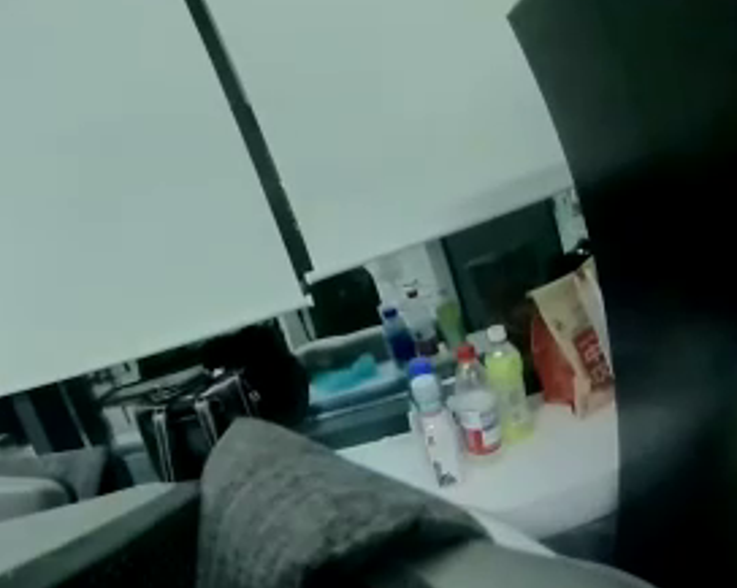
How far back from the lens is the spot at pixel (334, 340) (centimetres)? 137.2 centimetres
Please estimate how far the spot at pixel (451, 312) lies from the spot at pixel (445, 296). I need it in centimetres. 4.6 centimetres
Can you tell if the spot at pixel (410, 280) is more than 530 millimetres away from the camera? yes
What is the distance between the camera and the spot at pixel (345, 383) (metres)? 1.242 metres
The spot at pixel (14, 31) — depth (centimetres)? 57.0 centimetres
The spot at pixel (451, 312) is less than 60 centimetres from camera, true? no
